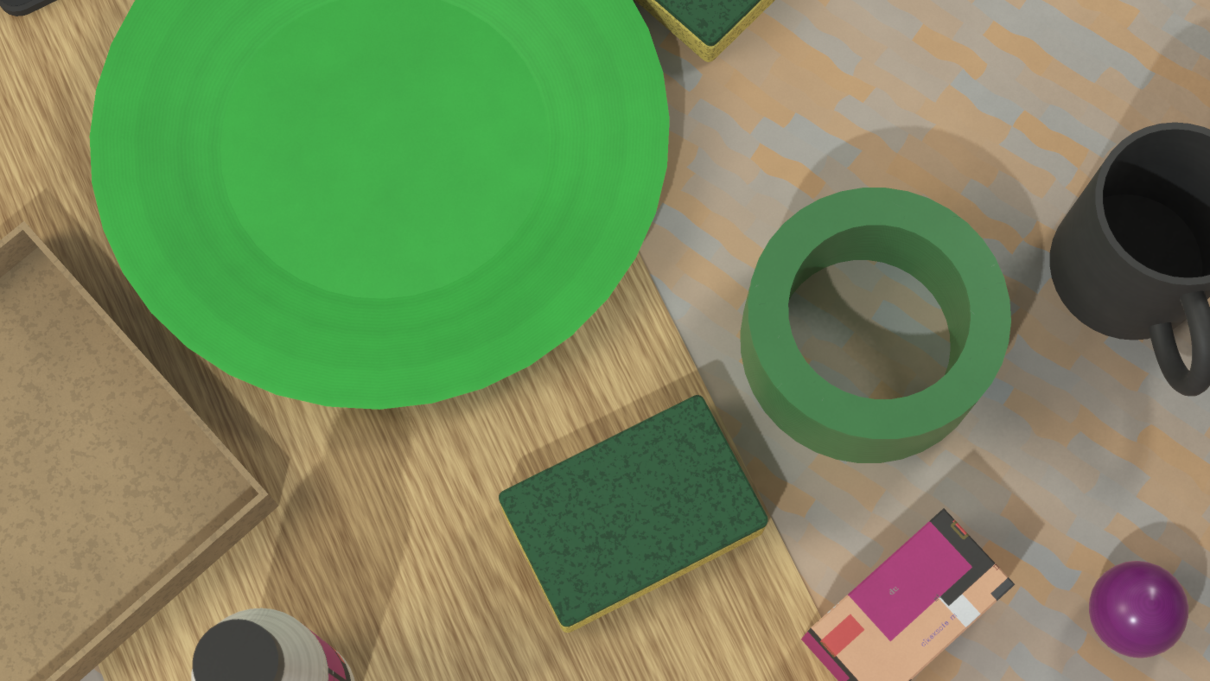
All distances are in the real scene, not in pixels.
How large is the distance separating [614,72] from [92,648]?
0.34 meters

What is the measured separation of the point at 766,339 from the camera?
77.9 cm

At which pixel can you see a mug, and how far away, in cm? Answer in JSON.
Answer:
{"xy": [1156, 235], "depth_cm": 83.8}

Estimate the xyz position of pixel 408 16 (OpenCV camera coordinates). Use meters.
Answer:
(-0.091, -0.149, 0.866)

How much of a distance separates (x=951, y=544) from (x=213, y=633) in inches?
11.68

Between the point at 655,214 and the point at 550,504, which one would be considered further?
the point at 655,214

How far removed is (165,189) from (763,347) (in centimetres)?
27.6

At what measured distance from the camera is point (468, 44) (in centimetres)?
86.2

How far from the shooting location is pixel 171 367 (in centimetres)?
82.5

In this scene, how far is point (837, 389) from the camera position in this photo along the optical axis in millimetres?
774

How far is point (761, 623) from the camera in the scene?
0.80 metres

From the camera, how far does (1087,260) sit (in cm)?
78.5

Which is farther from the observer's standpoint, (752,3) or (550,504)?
(752,3)

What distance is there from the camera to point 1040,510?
0.81 m

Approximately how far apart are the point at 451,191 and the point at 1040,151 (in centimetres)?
26.7

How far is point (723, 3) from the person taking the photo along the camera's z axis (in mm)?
846

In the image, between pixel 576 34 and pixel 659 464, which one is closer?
pixel 659 464

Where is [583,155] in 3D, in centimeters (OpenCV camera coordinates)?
(-0.9, -8.3, 84.2)
